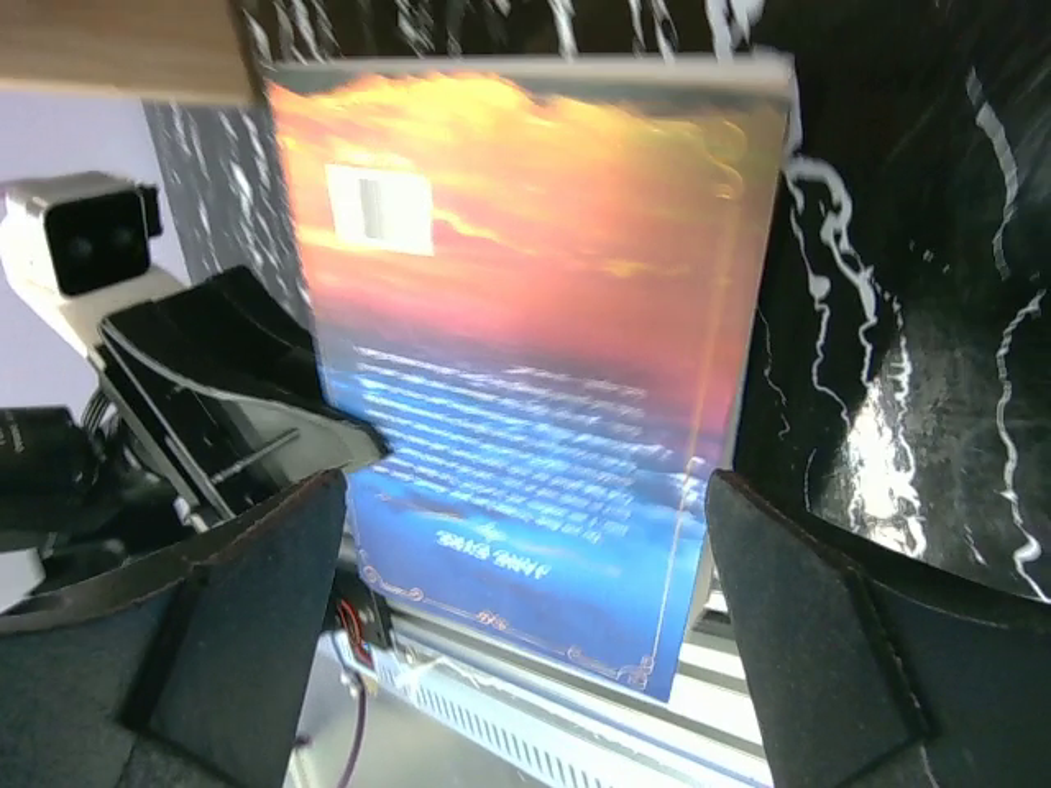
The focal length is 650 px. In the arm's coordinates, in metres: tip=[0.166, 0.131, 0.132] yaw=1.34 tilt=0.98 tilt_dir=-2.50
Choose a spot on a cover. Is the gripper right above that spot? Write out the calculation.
Cover: pixel (534, 237)
Where the gripper would land: (662, 432)
Error right in the image ≈ -0.031 m
Error up in the image ≈ 0.052 m
Image right, in the arm's axes = (cos(yaw), sin(yaw)) = (cos(1.34), sin(1.34)) = (0.229, 0.973)
Image up, in the arm's axes = (-sin(yaw), cos(yaw)) = (-0.973, 0.229)
Move = error right × image right + error up × image up = -0.031 × (0.229, 0.973) + 0.052 × (-0.973, 0.229) = (-0.058, -0.018) m
Goal = tip + move = (0.166, 0.131) + (-0.058, -0.018) = (0.108, 0.113) m
Length of the move = √((-0.058)² + (-0.018)²) = 0.061 m
Lined up (within 0.02 m)? 0.061 ≥ 0.02, so no
